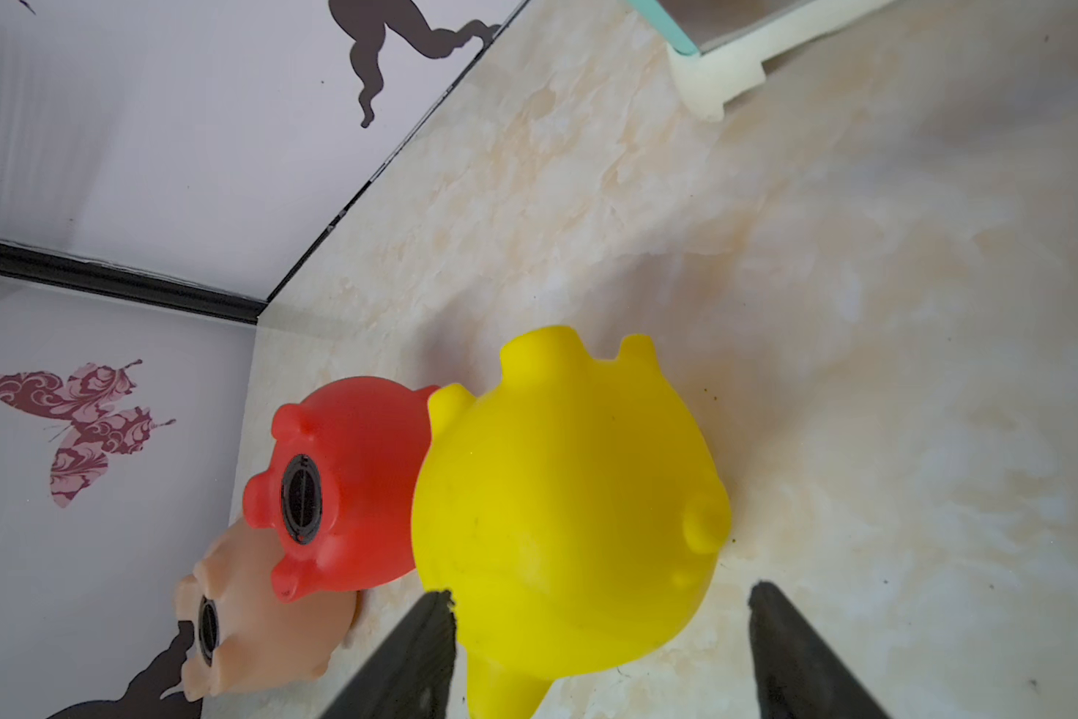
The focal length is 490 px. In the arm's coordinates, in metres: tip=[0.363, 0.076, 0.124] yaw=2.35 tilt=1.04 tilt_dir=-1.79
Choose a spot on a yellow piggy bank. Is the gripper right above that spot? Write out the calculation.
Yellow piggy bank: at (570, 507)
Where the gripper would land: (821, 579)
Offset right in the image ≈ -0.029 m
Offset up in the image ≈ 0.020 m
Image right, in the arm's axes = (cos(yaw), sin(yaw)) = (cos(2.35), sin(2.35)) = (-0.703, 0.711)
Image up, in the arm's axes = (-sin(yaw), cos(yaw)) = (-0.711, -0.703)
Move = offset right × image right + offset up × image up = -0.029 × (-0.703, 0.711) + 0.020 × (-0.711, -0.703) = (0.006, -0.035) m
New position = tip + move = (0.363, 0.076) + (0.006, -0.035) = (0.369, 0.041) m
Distance to move = √(0.006² + (-0.035)²) = 0.036 m
Lined up (within 0.02 m)? 0.036 ≥ 0.02, so no
